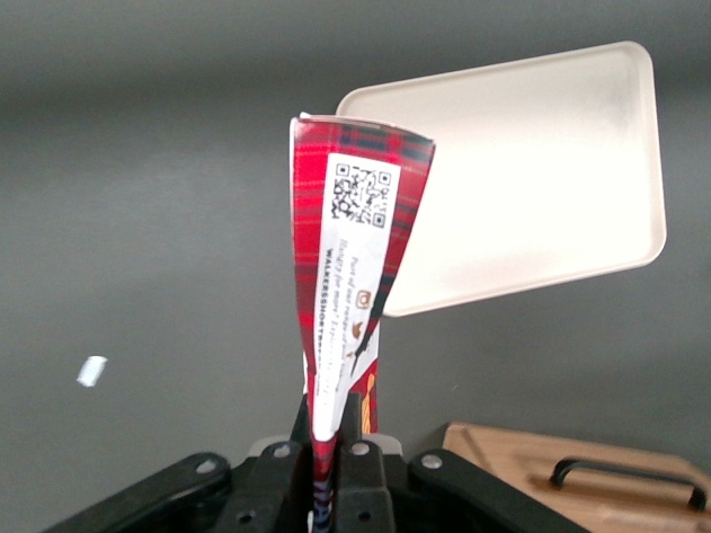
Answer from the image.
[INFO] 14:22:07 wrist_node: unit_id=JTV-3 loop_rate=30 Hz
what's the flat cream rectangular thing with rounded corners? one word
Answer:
Tray
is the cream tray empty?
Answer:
Yes, it's empty.
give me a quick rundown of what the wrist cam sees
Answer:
The gripper is at the bottom of the frame, with a red tartan package with a white label and QR code standing up at its jaws. Behind it on a grey surface is an empty cream rectangular tray, with a small white scrap off to the left. A wooden object with a black handle is partly visible at the bottom right.
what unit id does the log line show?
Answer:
The unit id is JTV-3.
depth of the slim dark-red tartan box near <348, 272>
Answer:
4.5 in
